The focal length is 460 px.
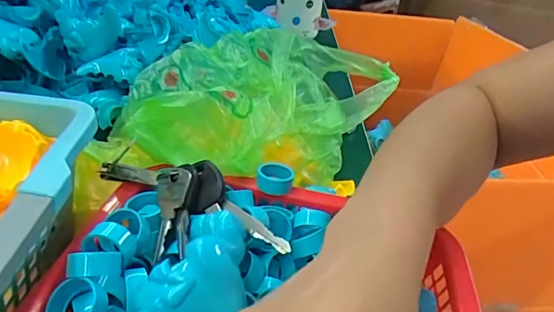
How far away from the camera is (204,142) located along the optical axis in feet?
1.01

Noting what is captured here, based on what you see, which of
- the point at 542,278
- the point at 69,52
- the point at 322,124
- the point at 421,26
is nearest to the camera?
the point at 322,124

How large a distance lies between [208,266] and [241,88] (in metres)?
0.23

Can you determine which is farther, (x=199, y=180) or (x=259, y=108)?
(x=259, y=108)

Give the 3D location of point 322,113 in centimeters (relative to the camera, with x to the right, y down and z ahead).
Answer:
(4.1, -3.8, 41.0)

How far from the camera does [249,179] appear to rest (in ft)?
1.02

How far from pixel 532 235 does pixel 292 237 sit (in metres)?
0.44

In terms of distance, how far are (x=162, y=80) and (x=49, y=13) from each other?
0.16m

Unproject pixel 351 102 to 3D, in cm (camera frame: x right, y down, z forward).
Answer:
(7.2, -5.2, 44.2)

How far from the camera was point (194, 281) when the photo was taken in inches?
8.13

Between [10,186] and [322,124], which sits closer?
[10,186]

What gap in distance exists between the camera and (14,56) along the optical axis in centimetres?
42.9

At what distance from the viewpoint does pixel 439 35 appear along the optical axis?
3.538ft

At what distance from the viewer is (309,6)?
2.294 ft

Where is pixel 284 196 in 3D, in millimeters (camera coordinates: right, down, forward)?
(5, 27, 304)

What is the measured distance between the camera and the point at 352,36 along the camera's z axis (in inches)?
38.02

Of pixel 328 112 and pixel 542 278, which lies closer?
pixel 328 112

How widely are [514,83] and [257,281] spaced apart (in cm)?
20.7

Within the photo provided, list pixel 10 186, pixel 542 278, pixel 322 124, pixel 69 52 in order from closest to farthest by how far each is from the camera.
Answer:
pixel 10 186, pixel 322 124, pixel 69 52, pixel 542 278

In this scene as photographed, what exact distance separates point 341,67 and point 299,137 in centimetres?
16.4

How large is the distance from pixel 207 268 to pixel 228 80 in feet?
0.74

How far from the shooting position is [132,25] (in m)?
0.48

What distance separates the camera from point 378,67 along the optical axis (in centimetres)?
49.1
